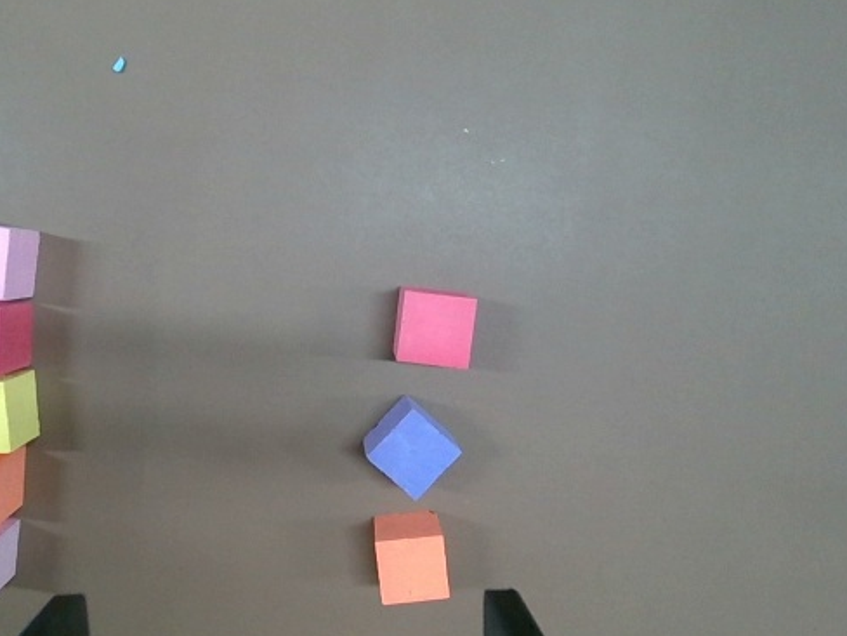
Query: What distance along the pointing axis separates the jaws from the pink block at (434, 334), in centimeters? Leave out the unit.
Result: 39
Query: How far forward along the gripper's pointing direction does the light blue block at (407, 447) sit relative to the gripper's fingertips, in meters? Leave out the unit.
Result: 0.39
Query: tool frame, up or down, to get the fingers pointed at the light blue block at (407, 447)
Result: down
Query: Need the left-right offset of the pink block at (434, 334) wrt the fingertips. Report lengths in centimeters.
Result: 10 right
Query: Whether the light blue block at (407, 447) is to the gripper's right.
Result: Yes
